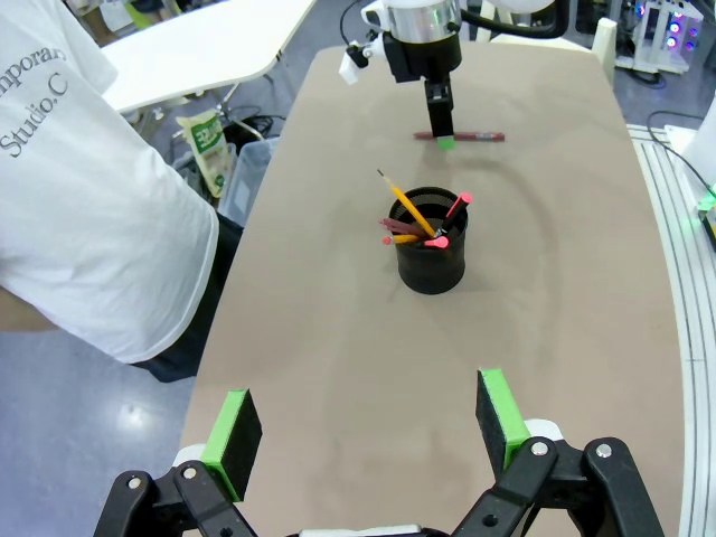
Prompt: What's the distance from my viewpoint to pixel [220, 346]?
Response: 50.1 cm

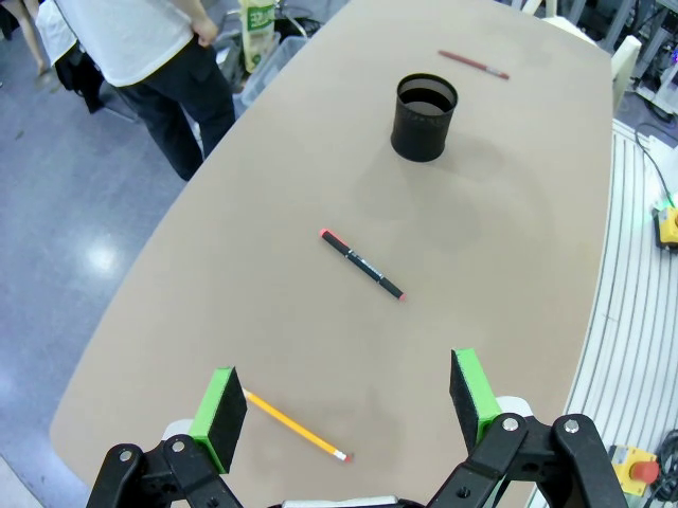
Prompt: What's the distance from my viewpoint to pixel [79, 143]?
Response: 187.3 cm

